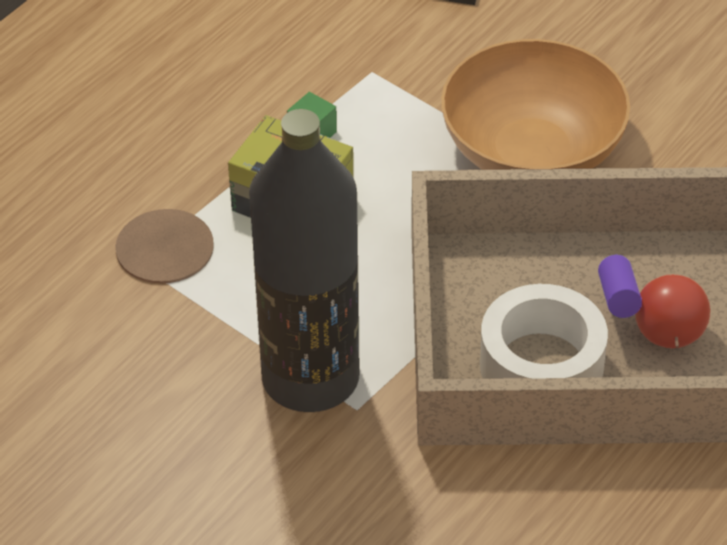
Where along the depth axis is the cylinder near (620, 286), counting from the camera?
1.9 meters

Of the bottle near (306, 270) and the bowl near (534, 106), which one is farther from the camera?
The bowl

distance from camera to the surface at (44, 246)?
2.1 meters

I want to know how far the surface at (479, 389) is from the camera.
1.8 meters

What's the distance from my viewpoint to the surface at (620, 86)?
2.1 meters

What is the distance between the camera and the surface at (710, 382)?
1.8 meters

